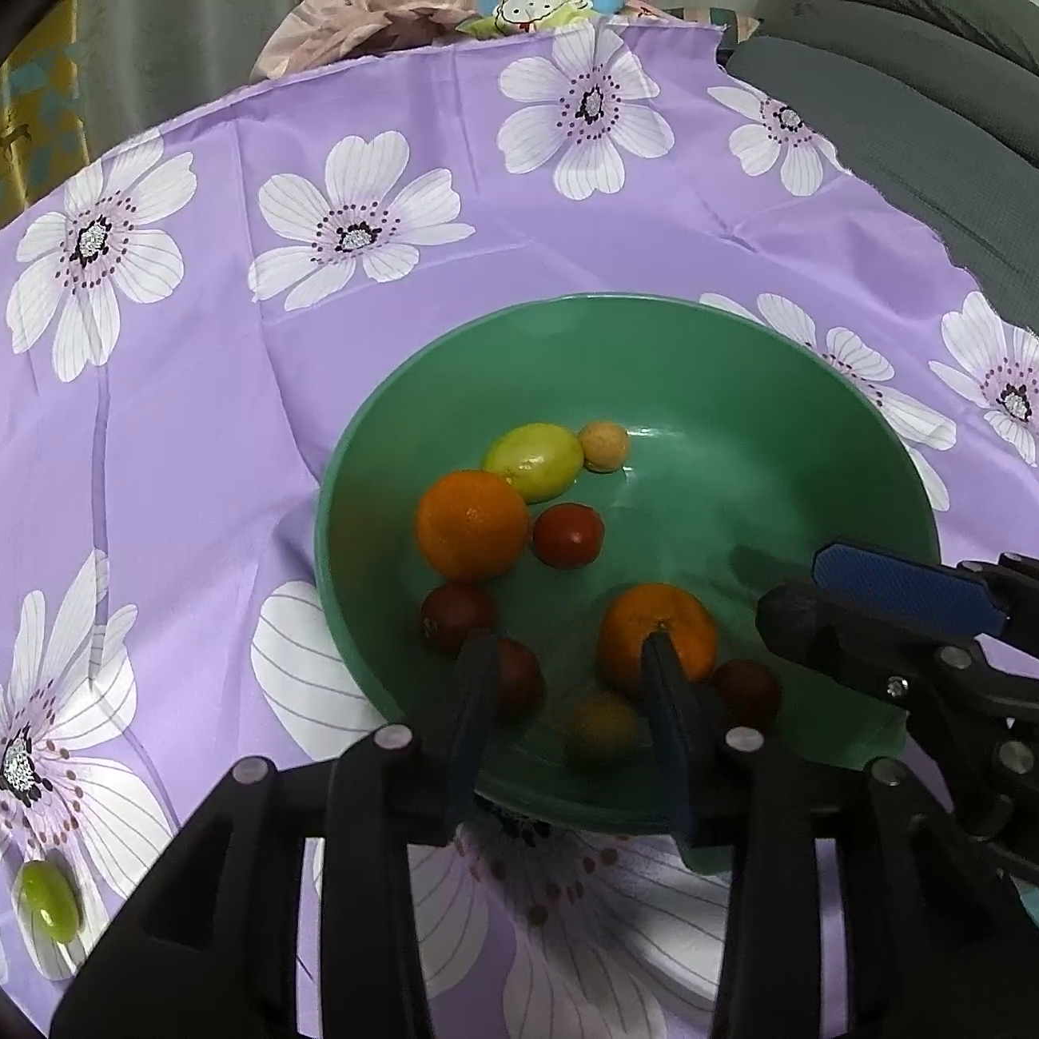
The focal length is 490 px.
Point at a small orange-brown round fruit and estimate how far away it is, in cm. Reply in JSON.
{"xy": [469, 521], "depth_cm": 17.2}
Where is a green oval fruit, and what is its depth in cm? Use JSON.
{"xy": [540, 456], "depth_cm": 20.3}
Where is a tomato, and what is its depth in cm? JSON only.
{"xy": [567, 531], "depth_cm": 19.3}
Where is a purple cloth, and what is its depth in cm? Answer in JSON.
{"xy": [172, 340], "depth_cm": 30.6}
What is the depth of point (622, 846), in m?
0.138
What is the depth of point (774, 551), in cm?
20.3
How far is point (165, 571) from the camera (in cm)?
18.1
